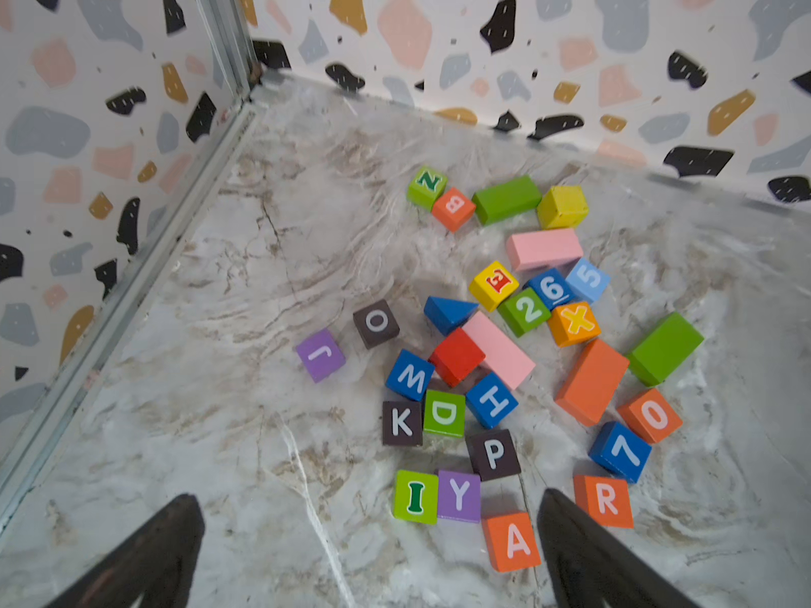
[request] distance gripper fingertips→the purple block at (319, 351)?
[A] 180 mm [B] 94 mm
[reply] A
[request] Should the hand be moved left or right to match up with the cube at (416, 486)?
[A] right [B] left
[reply] A
[request] Estimate how much forward motion is left before the fingertips draw even with the cube at (416, 486).
[A] 96 mm [B] 300 mm [C] 170 mm [D] 531 mm
[reply] A
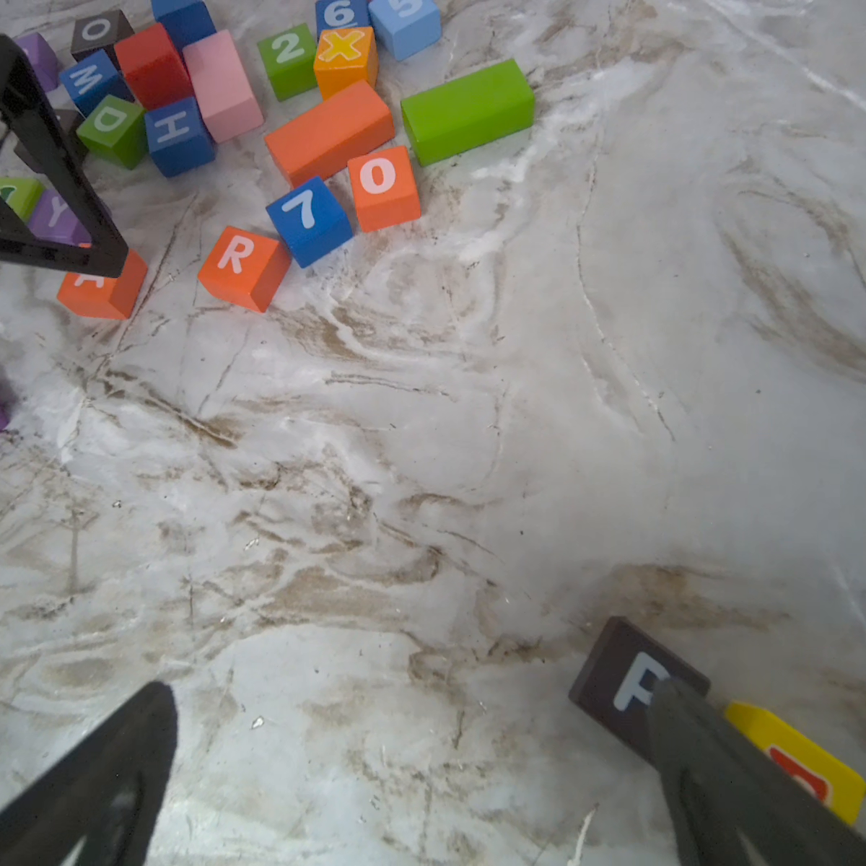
[request] distance gripper fingertips→the green brick at (475, 110)?
[A] 117 mm [B] 483 mm [C] 238 mm [D] 979 mm
[reply] C
[request] Should the hand be moved left or right to match up with the orange brick at (244, 268)?
[A] left [B] right
[reply] A
[request] Estimate how much forward motion is left before the fingertips draw even with the orange brick at (244, 268).
[A] 300 mm [B] 1036 mm [C] 162 mm [D] 558 mm
[reply] C
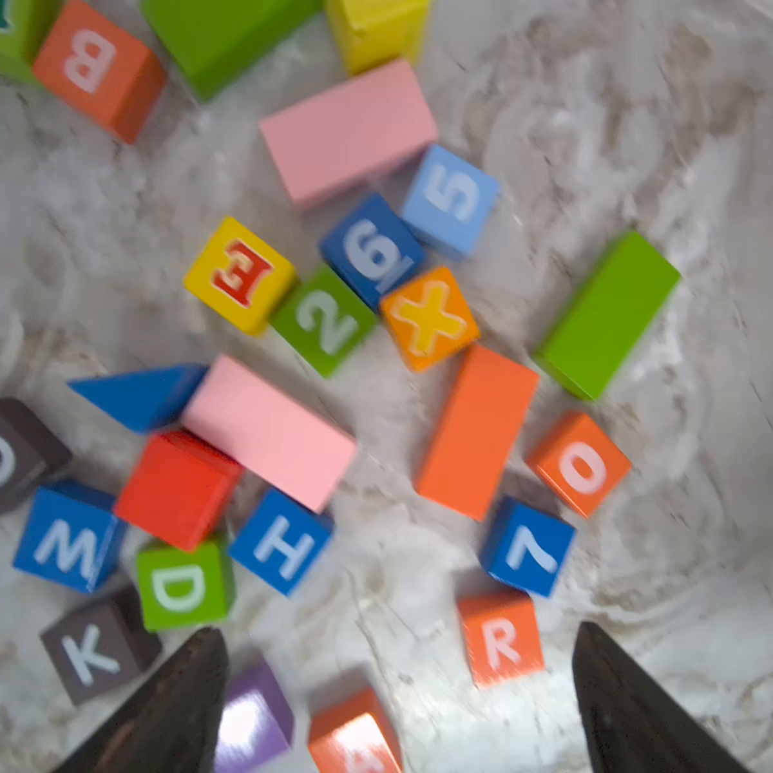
[request] distance gripper fingertips→the cube at (1, 452)?
[A] 154 mm [B] 249 mm
[reply] A
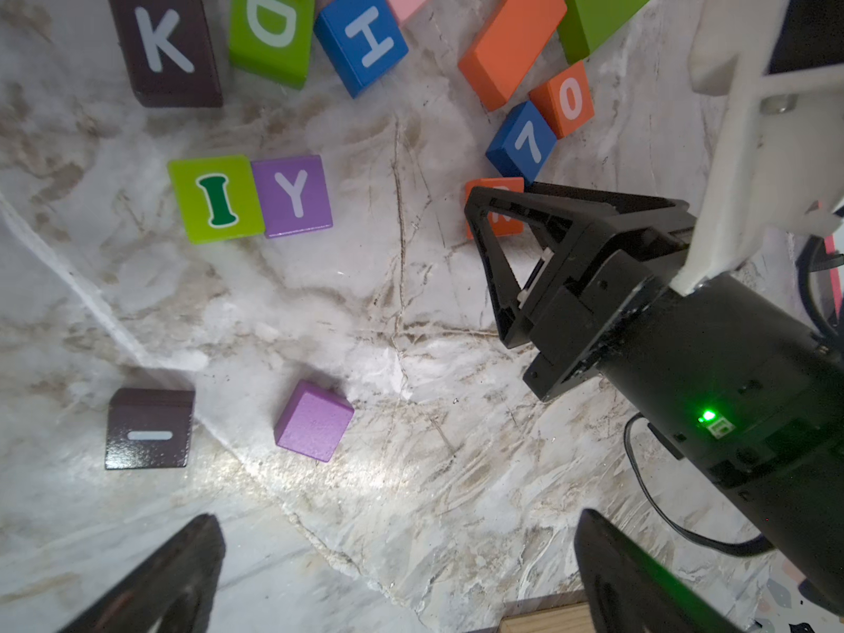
[request] distance gripper fingertips→the purple block at (290, 179)?
[A] 131 mm [B] 91 mm [C] 63 mm
[reply] A
